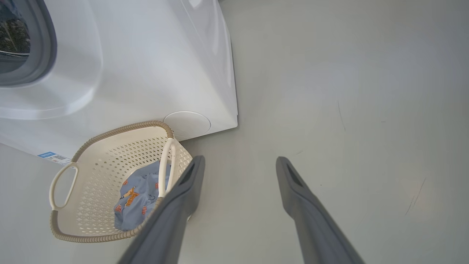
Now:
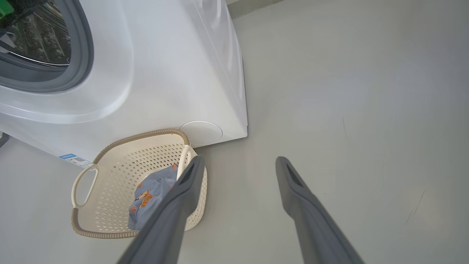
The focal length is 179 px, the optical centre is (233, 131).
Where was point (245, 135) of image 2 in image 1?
[235, 125]
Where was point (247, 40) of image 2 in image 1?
[236, 22]
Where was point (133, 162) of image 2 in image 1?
[117, 159]
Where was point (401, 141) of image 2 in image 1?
[401, 127]
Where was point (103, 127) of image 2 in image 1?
[79, 121]
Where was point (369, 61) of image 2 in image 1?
[365, 42]
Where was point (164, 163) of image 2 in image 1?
[150, 158]
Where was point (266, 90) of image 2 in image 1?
[257, 75]
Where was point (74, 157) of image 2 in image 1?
[53, 155]
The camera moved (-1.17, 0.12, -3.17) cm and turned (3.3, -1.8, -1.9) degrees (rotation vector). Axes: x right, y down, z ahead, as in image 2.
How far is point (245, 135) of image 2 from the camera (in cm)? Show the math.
In image 1: (235, 125)
Lens distortion: small
Corrected for the turn = (235, 125) rotated by (-3.3, 1.8, 1.9) degrees = (241, 135)
Disparity in x = 241 - 245 = -4 px, too small to triangulate
Depth by eye ≈ 46.1 cm
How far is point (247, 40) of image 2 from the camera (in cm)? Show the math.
In image 1: (236, 22)
Lens distortion: small
Corrected for the turn = (236, 22) rotated by (-3.3, 1.8, 1.9) degrees = (245, 36)
Disparity in y = 36 - 40 = -4 px, too small to triangulate
Depth by eye ≈ 70.9 cm
